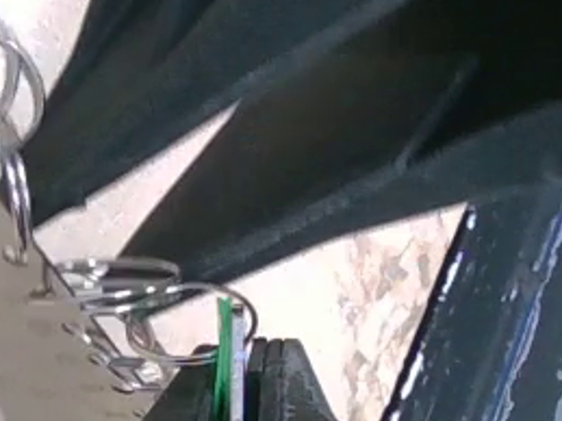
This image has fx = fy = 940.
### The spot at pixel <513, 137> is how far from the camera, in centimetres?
12.7 centimetres.

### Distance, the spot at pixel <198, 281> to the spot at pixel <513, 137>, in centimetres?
5.5 centimetres.

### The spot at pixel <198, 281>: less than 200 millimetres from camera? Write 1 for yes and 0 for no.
1

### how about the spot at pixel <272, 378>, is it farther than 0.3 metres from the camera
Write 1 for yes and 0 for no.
0

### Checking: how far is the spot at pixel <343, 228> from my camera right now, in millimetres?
143 millimetres.

